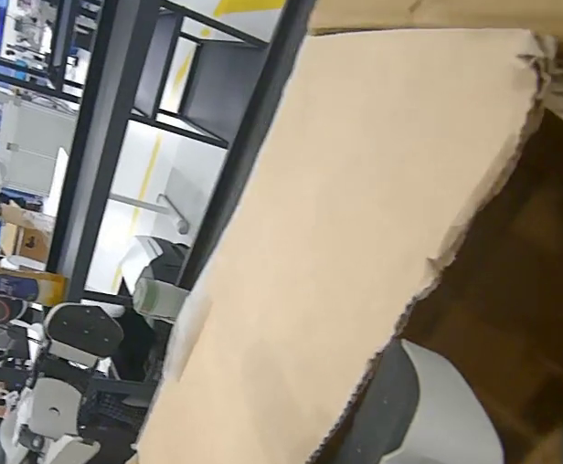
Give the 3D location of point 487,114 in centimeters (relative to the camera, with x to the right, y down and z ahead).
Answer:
(4.3, -2.4, 11.1)

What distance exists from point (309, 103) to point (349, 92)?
23 mm

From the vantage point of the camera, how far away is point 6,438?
0.901 ft

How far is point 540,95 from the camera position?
0.103 m

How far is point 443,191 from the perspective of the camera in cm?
11.5

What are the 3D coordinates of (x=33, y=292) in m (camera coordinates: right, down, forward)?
(-0.409, 0.098, 0.660)

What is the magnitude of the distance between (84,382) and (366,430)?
29.3 centimetres

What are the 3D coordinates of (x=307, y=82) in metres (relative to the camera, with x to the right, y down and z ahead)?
(0.008, -0.053, 0.182)

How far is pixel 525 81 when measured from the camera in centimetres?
10.5

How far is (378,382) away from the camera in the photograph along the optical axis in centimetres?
9.9

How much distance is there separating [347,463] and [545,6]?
10.1cm

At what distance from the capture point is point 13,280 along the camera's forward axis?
0.643 m

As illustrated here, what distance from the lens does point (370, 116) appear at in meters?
0.146

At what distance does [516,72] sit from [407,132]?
29mm

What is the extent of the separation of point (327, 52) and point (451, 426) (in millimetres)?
133

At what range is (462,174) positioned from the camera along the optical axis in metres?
0.112

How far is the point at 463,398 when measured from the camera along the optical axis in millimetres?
88
